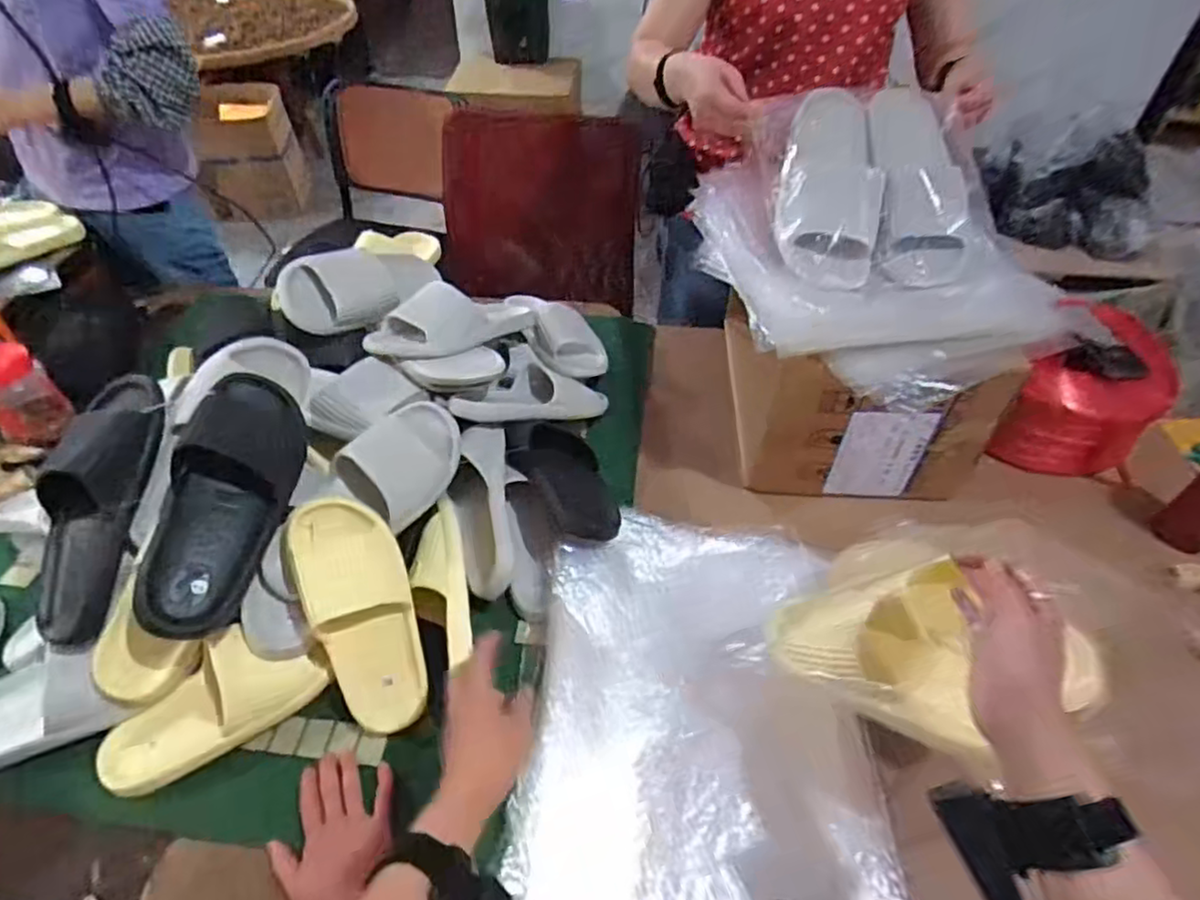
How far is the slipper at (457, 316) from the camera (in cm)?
92.2
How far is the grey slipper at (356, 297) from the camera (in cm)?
100.1
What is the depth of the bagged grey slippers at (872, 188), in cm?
81.8
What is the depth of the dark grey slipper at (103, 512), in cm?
68.0
